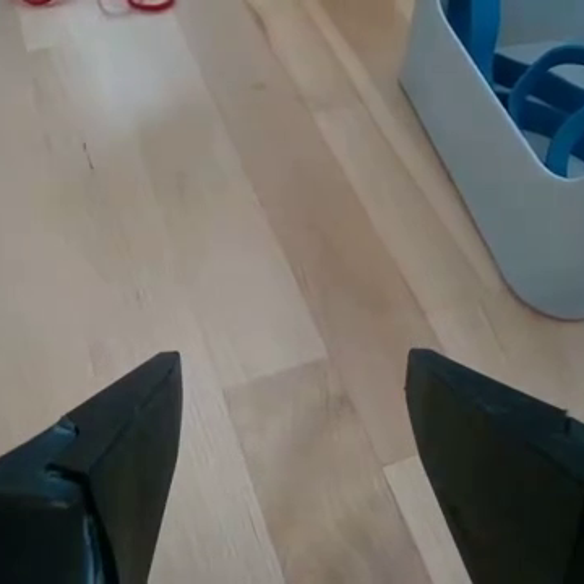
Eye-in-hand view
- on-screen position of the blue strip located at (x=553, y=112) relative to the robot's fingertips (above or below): above
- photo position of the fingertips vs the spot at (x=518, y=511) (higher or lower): higher
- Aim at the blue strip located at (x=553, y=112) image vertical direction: up
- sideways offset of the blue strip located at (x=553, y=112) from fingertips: right by 15.6 cm
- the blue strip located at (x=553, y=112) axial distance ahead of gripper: 19.6 cm
